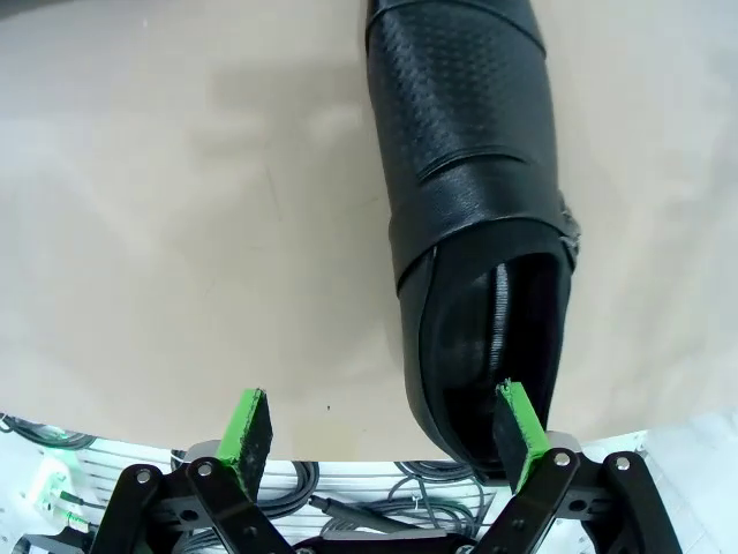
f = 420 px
[request] How far away from the viewer does the shoe located at x=467, y=172 sit? (Unit: cm) Leave out the unit.
[reply] 12.9
[request] What depth would a depth sensor at the camera report for point x=556, y=17? (Unit: cm) Leave out the unit.
[reply] 17.7
[request] Distance of point x=664, y=102 relative to the shoe located at x=467, y=172? (Unit: cm) Leave out the unit.
[reply] 18.6
[request] Estimate the camera's range to point x=377, y=254. (Unit: cm) Leave out the unit.
[reply] 22.0
